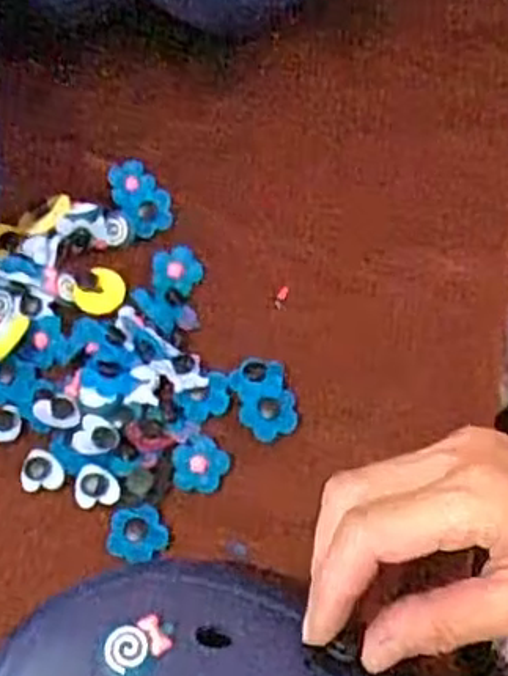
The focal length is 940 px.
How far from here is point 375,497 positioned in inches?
12.33

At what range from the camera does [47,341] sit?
0.44 metres

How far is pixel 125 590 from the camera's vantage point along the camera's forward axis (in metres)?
0.33

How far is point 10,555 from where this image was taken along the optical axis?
40.4 centimetres

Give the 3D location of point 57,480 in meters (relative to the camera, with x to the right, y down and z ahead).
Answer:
(-0.087, 0.063, 0.411)

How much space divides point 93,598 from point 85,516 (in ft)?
0.26

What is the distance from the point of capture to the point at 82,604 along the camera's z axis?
32.4cm

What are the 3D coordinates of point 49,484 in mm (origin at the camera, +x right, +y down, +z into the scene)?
(-90, 65, 411)

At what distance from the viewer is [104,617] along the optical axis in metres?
0.32

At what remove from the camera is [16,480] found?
0.42m

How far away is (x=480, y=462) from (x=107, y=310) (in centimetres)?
21.5

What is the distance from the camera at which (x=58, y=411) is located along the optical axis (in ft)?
1.38

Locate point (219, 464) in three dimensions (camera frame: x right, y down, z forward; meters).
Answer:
(-0.015, 0.055, 0.408)

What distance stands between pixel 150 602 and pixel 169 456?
9.8cm

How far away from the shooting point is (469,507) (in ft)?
0.97

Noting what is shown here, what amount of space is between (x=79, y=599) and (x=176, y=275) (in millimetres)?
181
